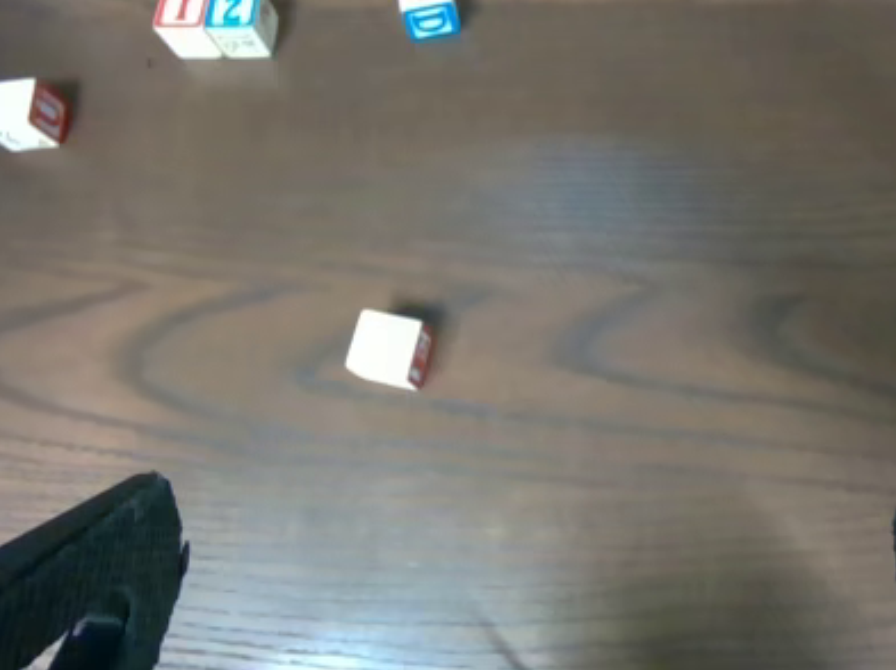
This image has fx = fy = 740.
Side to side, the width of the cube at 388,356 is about 1.5 in.
